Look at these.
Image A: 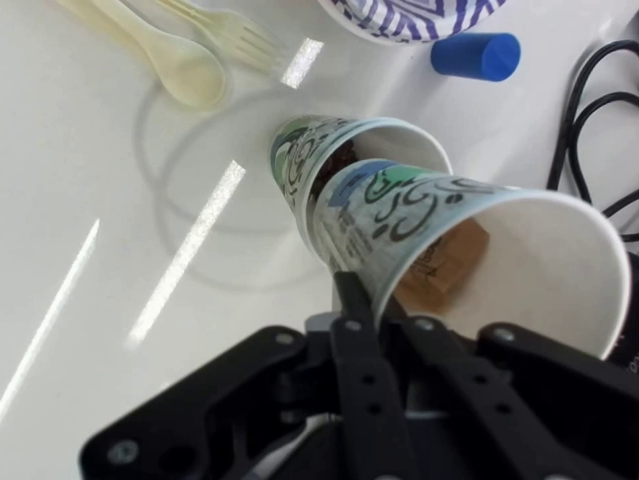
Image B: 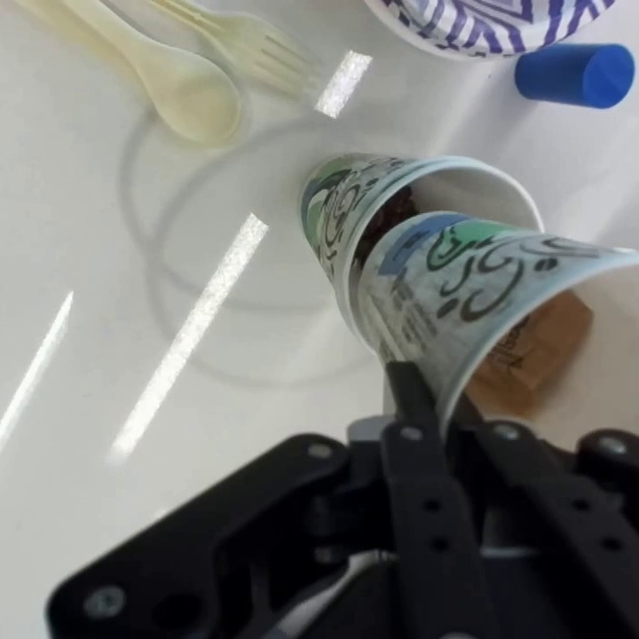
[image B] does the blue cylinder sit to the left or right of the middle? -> right
